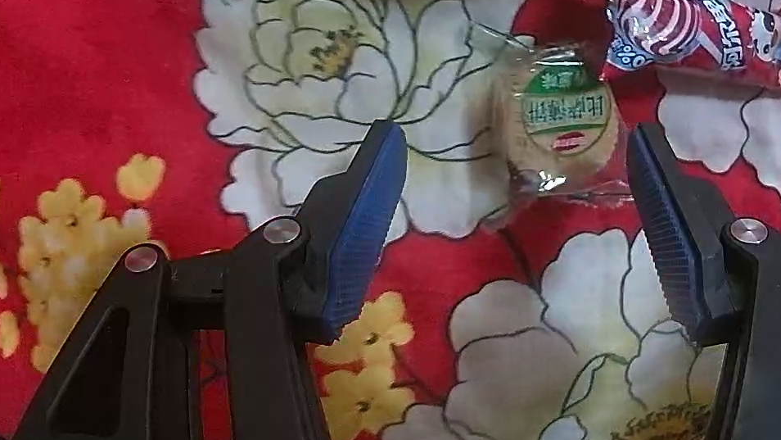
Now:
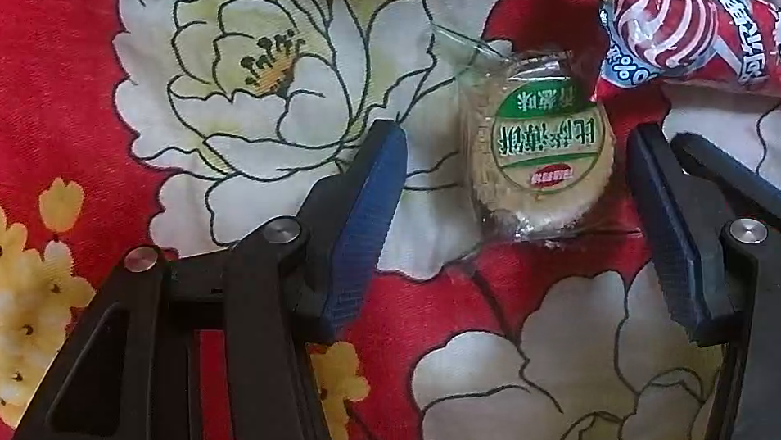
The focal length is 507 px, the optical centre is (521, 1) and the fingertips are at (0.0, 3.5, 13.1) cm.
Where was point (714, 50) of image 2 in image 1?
[698, 42]
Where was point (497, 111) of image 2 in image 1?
[526, 88]
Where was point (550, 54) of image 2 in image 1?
[566, 45]
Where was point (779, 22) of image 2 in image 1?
[755, 21]
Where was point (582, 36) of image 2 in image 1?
[592, 31]
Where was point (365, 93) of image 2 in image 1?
[412, 76]
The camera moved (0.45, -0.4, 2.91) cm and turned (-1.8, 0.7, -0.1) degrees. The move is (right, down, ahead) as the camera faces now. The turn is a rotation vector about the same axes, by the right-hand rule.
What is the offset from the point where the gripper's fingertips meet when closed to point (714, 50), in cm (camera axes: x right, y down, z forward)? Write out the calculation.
Match in image 1: (698, 42)
Lens distortion: small
With the camera's turn undone = (698, 42) rotated by (1.8, -0.7, 0.1) degrees = (691, 26)
Disparity in y = 26 - 50 = -24 px
Pixels from centre = 26 - 1 = 25 px
Depth = (focal length · move down - pixels from centre · move ahead) / disparity = (507 · (-0.4) - 25 · 2.91) / (-24) = (-202.8 - 72.75) / (-24) = -275.55 / (-24) = 11.5 cm
Right of the camera ≈ 4.6 cm
Down from the camera ≈ 1.2 cm
Offset = (right, down, depth) - fingertips = (4.6, 1.2, 11.5) - (0.0, 3.5, 13.1) = (4.6, -2.3, -1.6) cm
Would closing now pinch that exact spot? no
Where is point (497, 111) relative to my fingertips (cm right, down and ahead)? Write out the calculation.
Match in image 1: (526, 88)
Lens distortion: small
With the camera's turn undone = (526, 88) rotated by (1.8, -0.7, 0.1) degrees = (520, 72)
Disparity in y = 72 - 111 = -39 px
Pixels from centre = 72 - 1 = 71 px
Depth = (focal length · move down - pixels from centre · move ahead) / disparity = (507 · (-0.4) - 71 · 2.91) / (-39) = (-202.8 - 206.61) / (-39) = -409.41 / (-39) = 10.5 cm
Right of the camera = (x - centre x) · depth / focal length = (497 - 521) · 10.5 / 507 = -0.5 cm
Down from the camera = (y - centre y) · depth / focal length = (111 - 1) · 10.5 / 507 = 2.3 cm
Offset = (right, down, depth) - fingertips = (-0.5, 2.3, 10.5) - (0.0, 3.5, 13.1) = (-0.5, -1.2, -2.6) cm
Would closing now pinch that exact spot? maybe
